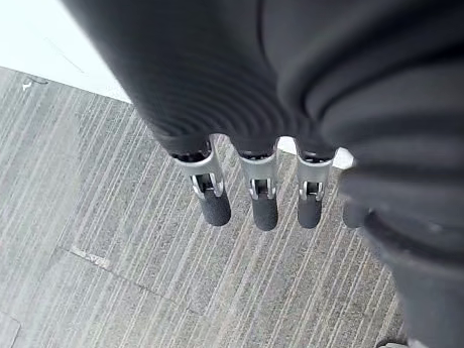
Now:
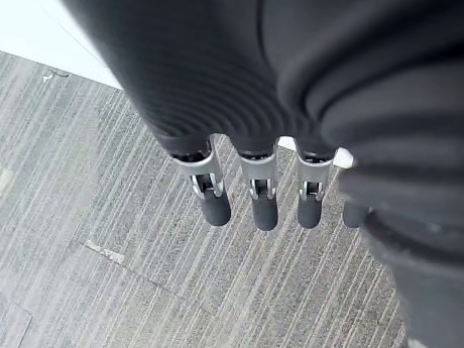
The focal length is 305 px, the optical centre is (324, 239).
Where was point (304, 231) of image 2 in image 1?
[288, 228]
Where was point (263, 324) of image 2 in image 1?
[251, 321]
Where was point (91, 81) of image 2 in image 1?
[70, 87]
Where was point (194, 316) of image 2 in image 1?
[181, 317]
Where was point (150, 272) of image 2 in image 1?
[136, 276]
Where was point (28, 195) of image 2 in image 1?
[12, 204]
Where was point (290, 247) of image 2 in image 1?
[274, 244]
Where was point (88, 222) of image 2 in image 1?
[72, 228]
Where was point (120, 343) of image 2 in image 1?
[109, 347]
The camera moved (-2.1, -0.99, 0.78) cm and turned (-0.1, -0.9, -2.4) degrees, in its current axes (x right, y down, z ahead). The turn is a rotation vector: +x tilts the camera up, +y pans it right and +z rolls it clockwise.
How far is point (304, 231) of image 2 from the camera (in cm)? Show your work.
Match in image 1: (288, 228)
Lens distortion: small
Corrected for the turn = (288, 228) rotated by (0.1, 0.9, 2.4) degrees = (293, 226)
Shift in x = 293 − 304 = -11 px
Pixels from centre = 293 − 324 = -31 px
Depth = (focal length × move right − pixels from centre × move ahead) ÷ shift = (305 × (-2.1) − (-31) × 0.78) ÷ (-11) = (-640.5 − (-24.18)) ÷ (-11) = -616.32 ÷ (-11) = 56.0 cm
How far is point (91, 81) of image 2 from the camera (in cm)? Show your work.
Match in image 1: (70, 87)
Lens distortion: small
Corrected for the turn = (70, 87) rotated by (0.1, 0.9, 2.4) degrees = (84, 78)
Shift in x = 84 − 91 = -7 px, too small to triangulate
Depth ≈ 68.7 cm
